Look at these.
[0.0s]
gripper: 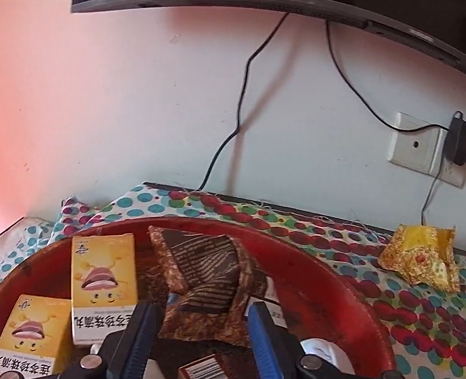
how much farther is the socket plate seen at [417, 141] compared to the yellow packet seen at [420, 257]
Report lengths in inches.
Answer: 3
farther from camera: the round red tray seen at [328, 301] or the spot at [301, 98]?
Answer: spot at [301, 98]
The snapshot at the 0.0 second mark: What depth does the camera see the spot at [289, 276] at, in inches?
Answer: 11
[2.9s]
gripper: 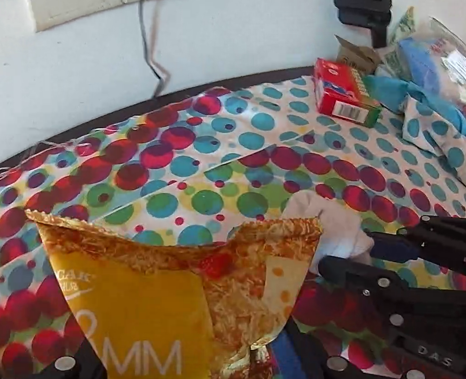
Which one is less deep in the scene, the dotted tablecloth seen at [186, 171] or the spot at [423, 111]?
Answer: dotted tablecloth seen at [186, 171]
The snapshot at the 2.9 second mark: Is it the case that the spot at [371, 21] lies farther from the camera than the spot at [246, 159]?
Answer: Yes.
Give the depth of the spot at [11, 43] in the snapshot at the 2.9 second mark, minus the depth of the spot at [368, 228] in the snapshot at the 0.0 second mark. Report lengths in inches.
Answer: -11
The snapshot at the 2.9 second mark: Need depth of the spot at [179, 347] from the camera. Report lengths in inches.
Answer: 3
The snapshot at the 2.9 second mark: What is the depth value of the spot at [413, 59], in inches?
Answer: 14
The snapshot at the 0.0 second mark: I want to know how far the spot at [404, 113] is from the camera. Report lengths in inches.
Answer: 15
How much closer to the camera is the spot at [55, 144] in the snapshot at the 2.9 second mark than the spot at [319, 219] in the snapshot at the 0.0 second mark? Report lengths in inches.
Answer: 8
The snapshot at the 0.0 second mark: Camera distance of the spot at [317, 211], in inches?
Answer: 19
